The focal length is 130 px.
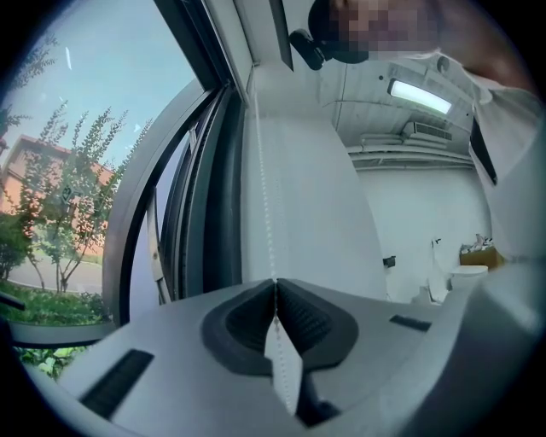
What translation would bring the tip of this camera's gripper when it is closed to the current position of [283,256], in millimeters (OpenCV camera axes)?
(8, 8, 85)

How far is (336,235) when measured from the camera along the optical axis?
7.42 inches

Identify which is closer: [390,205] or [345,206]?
[345,206]

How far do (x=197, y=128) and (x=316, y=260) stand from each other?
40.3 centimetres

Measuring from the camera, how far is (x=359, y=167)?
1887 mm

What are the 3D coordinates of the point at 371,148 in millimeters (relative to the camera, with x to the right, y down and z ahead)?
(1402, -989, 1443)

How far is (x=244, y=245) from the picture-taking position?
0.211 m

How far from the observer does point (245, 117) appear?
1.081 feet

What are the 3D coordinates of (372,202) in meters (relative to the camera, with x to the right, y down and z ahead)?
(1.559, -0.227, 1.729)

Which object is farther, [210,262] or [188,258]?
[210,262]

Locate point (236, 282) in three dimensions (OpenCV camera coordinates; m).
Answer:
(-0.054, 0.097, 0.172)

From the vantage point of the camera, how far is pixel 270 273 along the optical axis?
190 mm

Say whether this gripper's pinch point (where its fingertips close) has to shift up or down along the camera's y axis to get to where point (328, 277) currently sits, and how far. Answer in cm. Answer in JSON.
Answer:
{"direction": "down", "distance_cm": 3.7}

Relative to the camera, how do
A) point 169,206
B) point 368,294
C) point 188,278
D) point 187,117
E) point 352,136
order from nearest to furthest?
point 188,278
point 368,294
point 169,206
point 187,117
point 352,136

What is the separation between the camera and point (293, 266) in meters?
0.187

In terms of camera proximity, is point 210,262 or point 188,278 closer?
point 188,278

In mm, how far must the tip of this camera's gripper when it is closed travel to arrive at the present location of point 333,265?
106

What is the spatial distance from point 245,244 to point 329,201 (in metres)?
0.161

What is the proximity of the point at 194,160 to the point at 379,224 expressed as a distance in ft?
7.333

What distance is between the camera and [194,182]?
6.81 inches

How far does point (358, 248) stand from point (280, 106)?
17.14 inches

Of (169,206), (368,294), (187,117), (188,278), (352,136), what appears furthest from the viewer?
(352,136)

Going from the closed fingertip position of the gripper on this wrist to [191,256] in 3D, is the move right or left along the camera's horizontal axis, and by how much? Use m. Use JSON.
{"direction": "left", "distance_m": 0.111}

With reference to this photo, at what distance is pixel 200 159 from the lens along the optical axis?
187 mm

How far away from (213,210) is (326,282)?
0.681 ft

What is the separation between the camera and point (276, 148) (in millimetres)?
266

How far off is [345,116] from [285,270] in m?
2.066
